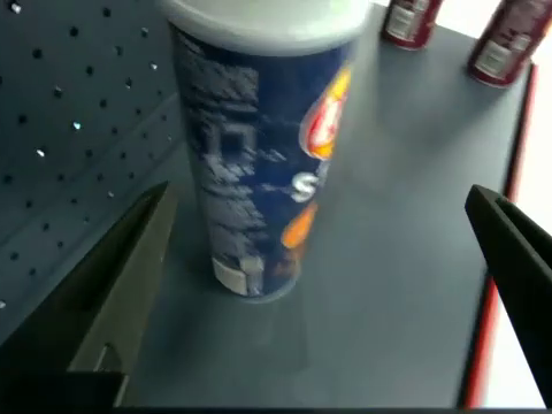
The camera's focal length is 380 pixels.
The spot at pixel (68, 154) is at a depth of 26 centimeters.
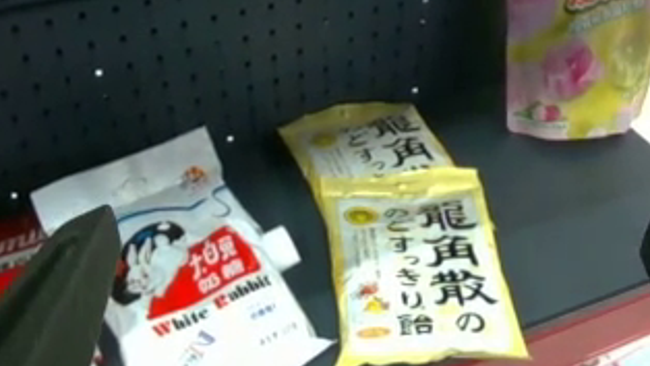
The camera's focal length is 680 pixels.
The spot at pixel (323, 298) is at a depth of 50 centimeters.
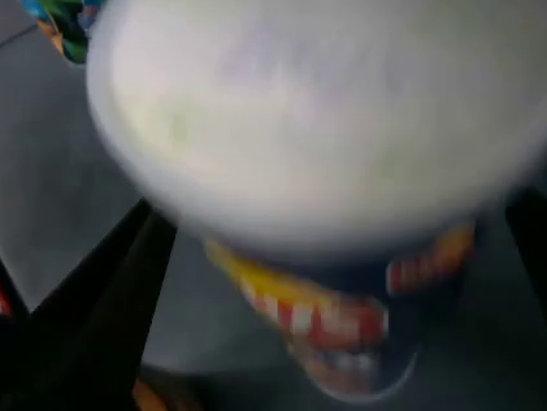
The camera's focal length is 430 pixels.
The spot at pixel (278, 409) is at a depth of 22 centimeters.
